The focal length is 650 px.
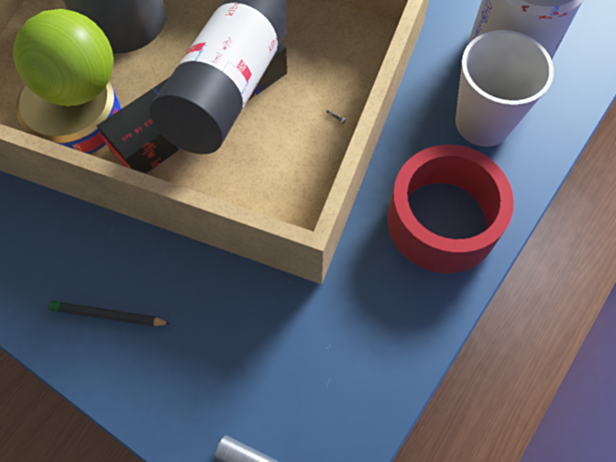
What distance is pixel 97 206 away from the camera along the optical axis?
578 millimetres

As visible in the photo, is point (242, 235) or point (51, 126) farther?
point (51, 126)

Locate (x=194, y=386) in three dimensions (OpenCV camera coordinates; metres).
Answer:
(-0.089, 0.122, 0.514)

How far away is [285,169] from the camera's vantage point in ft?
1.932

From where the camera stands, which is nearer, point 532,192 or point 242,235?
point 242,235

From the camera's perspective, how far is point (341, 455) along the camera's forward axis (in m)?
0.493

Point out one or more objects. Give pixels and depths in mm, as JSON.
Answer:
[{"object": "pencil", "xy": [105, 313], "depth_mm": 530}, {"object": "cup", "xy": [503, 78], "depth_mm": 589}]

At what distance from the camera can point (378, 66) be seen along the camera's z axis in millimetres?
634

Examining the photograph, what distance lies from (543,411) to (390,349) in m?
0.866

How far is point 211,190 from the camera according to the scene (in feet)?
1.905

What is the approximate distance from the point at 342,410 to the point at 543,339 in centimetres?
92.7

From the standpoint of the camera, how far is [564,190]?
1.449 m

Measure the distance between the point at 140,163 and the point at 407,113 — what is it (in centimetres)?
25.0

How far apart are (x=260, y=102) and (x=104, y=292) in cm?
22.6

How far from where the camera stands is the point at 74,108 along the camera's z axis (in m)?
0.574

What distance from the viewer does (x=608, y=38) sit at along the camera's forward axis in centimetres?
65.1

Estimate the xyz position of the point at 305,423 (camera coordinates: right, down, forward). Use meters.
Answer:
(-0.002, 0.149, 0.502)

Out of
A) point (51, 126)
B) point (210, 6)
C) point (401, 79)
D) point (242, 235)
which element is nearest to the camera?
point (242, 235)
